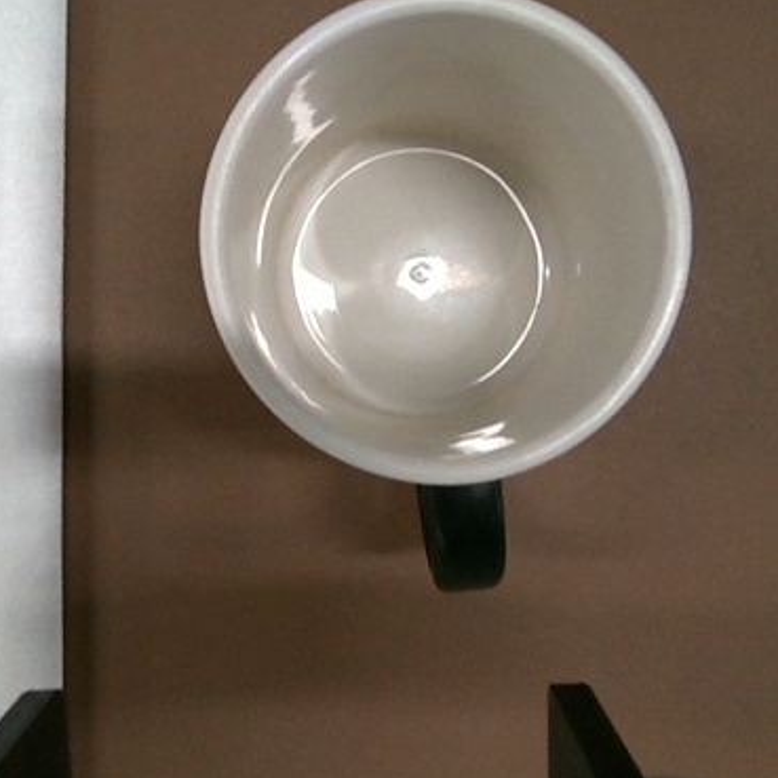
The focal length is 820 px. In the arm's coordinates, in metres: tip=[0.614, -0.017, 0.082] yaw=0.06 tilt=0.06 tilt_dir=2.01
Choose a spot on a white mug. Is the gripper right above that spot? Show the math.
White mug: pixel (445, 218)
Where the gripper would land: (332, 577)
Gap right in the picture ~ 0.035 m
Gap up in the picture ~ 0.108 m
Picture right, in the arm's axes = (cos(yaw), sin(yaw)) = (cos(0.06), sin(0.06)) = (0.998, 0.060)
Picture up, in the arm's axes = (-sin(yaw), cos(yaw)) = (-0.060, 0.998)
Move = gap right * picture right + gap up * picture up = 0.035 * (0.998, 0.060) + 0.108 * (-0.060, 0.998) = (0.028, 0.110) m
Target = tip + move = (0.614, -0.017) + (0.028, 0.110) = (0.642, 0.093) m
Length of the move = sqrt(0.028**2 + 0.110**2) = 0.114 m
Lined up (within 0.02 m)? 0.114 >= 0.02, so no
